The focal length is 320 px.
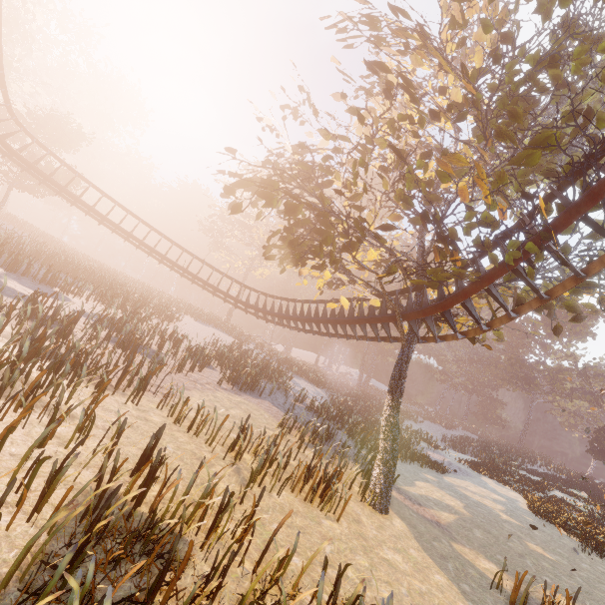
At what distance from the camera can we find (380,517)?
10717mm

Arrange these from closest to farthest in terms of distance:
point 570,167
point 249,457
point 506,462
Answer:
point 570,167
point 249,457
point 506,462

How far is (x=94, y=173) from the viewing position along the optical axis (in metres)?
55.4

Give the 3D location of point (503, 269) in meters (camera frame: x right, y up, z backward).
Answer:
(5.41, 0.90, -8.54)

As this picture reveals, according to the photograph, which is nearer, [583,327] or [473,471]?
[473,471]

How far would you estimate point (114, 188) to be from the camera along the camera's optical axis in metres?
79.3

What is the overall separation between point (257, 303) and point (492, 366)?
173ft

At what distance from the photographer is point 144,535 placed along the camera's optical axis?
17.0ft

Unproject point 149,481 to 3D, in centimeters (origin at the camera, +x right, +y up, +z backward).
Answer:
(-260, -305, -544)

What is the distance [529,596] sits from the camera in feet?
32.1

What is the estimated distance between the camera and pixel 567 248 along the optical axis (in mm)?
9103

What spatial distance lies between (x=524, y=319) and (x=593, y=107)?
55.4 meters

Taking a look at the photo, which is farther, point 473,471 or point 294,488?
point 473,471

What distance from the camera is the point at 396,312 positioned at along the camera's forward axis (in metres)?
11.7

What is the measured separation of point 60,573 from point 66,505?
78cm

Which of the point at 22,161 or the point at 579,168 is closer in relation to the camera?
the point at 579,168

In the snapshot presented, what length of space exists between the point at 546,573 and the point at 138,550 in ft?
48.1

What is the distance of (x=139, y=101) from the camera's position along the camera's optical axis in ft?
249

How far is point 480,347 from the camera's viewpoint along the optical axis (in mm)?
69082

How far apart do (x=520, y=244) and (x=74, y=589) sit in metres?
9.75

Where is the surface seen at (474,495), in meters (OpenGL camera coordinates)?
(10.10, -11.32, -18.51)

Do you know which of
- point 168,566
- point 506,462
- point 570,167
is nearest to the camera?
point 168,566

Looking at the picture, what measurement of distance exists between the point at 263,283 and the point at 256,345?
102 feet
